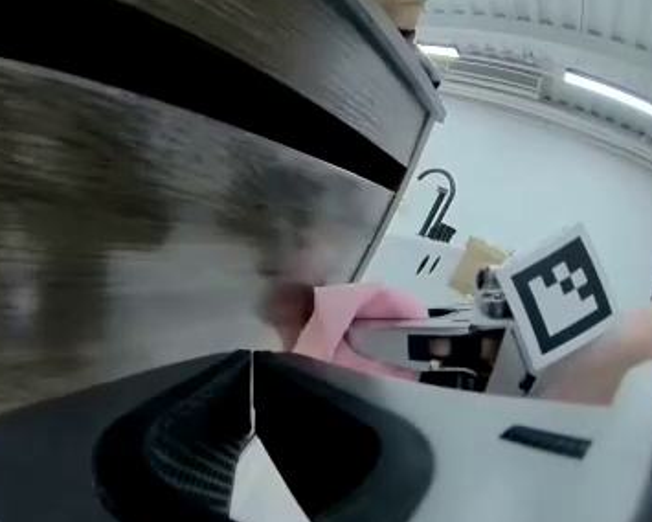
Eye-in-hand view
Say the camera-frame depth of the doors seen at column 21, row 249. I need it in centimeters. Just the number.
5.7
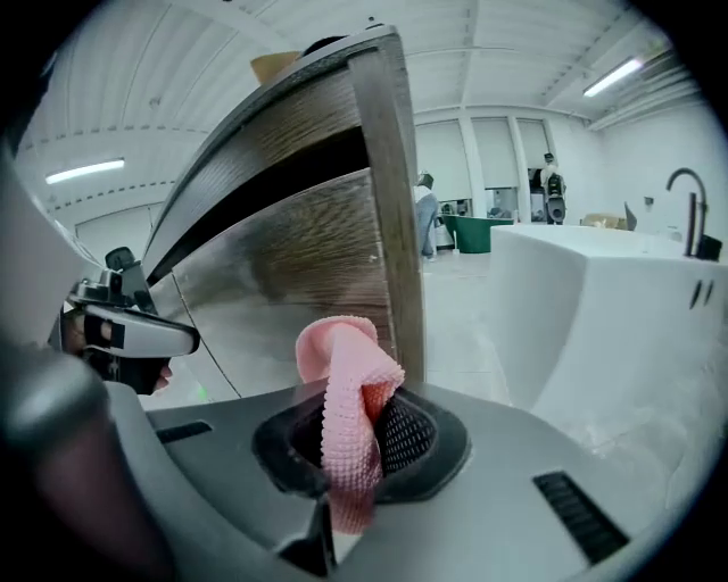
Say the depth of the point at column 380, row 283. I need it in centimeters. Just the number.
10.1
